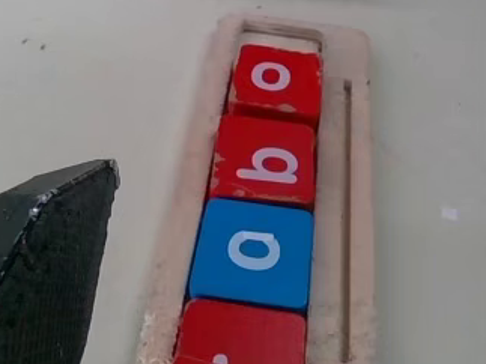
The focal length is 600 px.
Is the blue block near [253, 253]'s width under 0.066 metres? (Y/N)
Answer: Y
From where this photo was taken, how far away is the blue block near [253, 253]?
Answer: 6.4 inches
